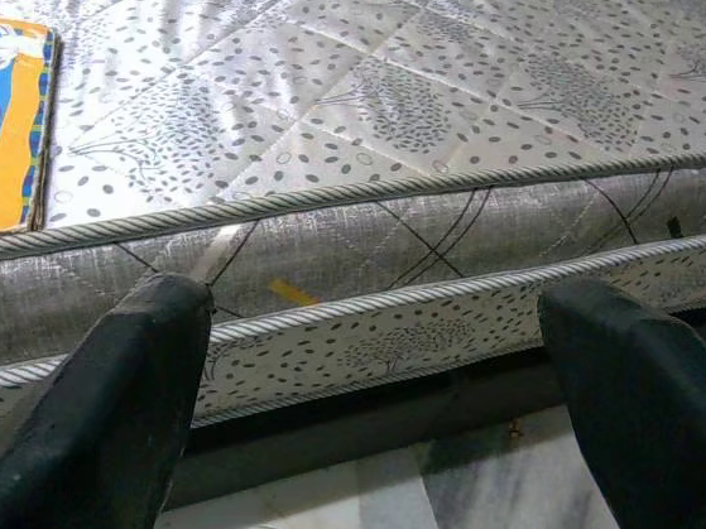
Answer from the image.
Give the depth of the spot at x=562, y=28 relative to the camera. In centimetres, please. approximately 47.0 cm
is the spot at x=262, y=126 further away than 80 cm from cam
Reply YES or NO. NO
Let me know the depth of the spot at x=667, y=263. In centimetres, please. approximately 42.3 cm
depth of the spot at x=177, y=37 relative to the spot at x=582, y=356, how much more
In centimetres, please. approximately 29.6 cm
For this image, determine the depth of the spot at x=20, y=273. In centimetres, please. approximately 25.4 cm
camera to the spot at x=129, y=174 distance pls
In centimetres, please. approximately 29.4 cm
